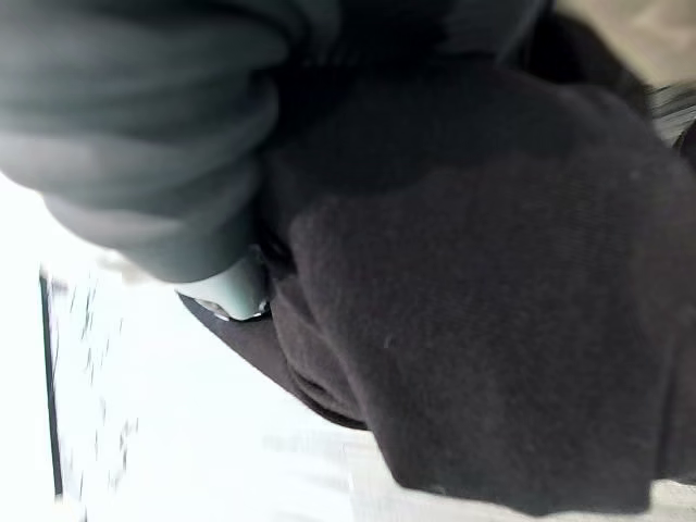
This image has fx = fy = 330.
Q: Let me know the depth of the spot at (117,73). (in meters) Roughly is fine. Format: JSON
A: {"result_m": 0.04}
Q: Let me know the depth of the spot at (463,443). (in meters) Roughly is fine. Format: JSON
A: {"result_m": 0.06}
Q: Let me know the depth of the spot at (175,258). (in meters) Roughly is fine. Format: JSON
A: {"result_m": 0.07}
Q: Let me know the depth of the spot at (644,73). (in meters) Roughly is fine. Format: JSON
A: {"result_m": 0.12}
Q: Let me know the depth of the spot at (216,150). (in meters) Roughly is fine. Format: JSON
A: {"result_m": 0.05}
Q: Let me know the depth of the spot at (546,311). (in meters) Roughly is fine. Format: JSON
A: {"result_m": 0.05}
